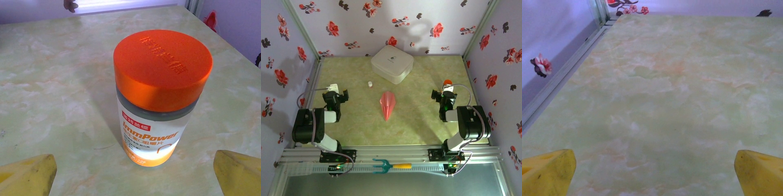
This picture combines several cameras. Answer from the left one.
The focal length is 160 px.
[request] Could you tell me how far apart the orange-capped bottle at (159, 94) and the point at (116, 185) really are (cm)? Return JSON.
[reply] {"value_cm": 10.8}
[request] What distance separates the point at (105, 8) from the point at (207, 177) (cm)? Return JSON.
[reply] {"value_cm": 41.1}
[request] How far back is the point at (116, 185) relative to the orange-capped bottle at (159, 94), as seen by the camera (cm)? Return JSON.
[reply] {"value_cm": 6.9}
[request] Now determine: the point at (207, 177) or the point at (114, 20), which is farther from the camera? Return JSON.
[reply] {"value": "point at (114, 20)"}
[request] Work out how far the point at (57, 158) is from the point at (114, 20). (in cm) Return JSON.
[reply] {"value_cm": 30.9}
